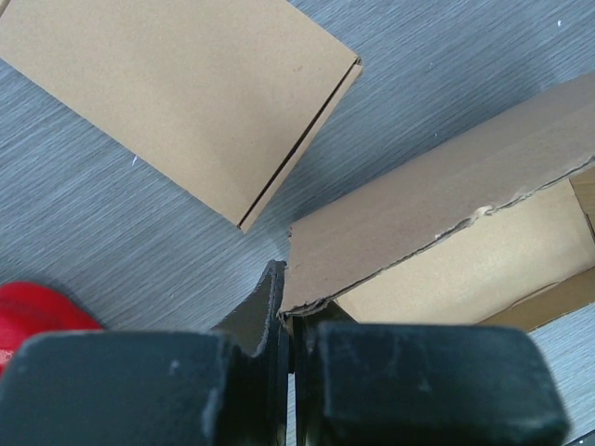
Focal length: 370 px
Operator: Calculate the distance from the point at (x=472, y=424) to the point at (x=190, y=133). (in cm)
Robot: 22.7 cm
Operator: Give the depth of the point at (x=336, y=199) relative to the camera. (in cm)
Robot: 26.6 cm
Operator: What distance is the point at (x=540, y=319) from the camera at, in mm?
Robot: 254 mm
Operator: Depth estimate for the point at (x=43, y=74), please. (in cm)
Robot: 22.3 cm
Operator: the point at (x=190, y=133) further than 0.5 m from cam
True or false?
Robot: False
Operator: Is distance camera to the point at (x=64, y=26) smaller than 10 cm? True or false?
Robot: False
